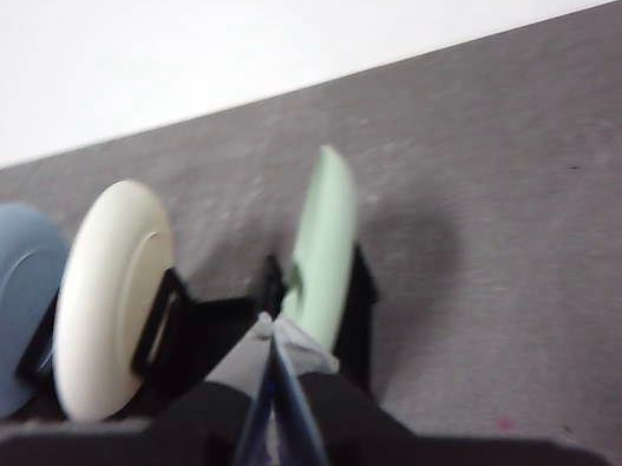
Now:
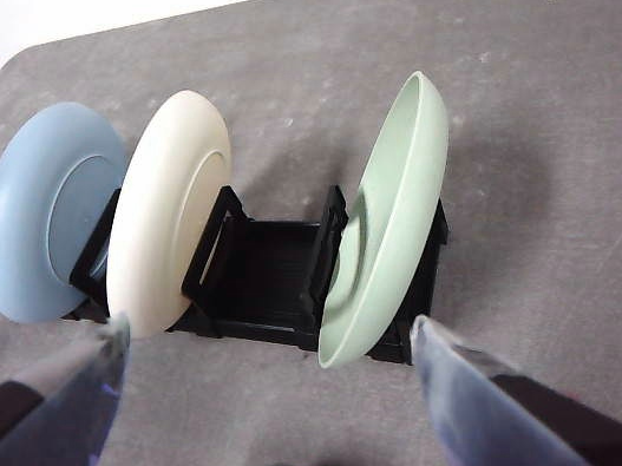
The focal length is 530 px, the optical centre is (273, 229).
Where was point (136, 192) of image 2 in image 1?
[78, 269]
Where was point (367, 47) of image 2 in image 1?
[290, 148]
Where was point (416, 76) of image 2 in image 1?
[323, 148]
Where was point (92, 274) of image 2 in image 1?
[39, 369]
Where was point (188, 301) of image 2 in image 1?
[138, 381]
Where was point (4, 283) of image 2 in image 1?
out of view
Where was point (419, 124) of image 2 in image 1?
[329, 179]
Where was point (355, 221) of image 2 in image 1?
[293, 290]
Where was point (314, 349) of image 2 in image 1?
hidden
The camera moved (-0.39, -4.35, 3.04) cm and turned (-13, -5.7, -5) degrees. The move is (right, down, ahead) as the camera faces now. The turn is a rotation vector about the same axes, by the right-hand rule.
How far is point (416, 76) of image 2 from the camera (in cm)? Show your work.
Match in image 1: (323, 148)
Lens distortion: small
Without the rotation = (323, 148) rotated by (13, 5.7, 5) degrees = (395, 24)
Disparity in y = 24 - 76 = -52 px
Pixels from centre = 24 - 229 = -205 px
Depth = (focal length · move down - pixels from centre · move ahead) / disparity = (530 · (-4.35) - (-205) · 3.04) / (-52) = (-2305.5 - (-623.2)) / (-52) = -1682.3 / (-52) = 32.4 cm
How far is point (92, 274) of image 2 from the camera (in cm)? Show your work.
Match in image 1: (39, 369)
Lens distortion: small
Without the rotation = (39, 369) rotated by (13, 5.7, 5) degrees = (100, 226)
Disparity in y = 226 - 274 = -48 px
Pixels from centre = 226 - 229 = -3 px
Depth = (focal length · move down - pixels from centre · move ahead) / disparity = (530 · (-4.35) - (-3) · 3.04) / (-48) = (-2305.5 - (-9.12)) / (-48) = -2296.38 / (-48) = 47.8 cm
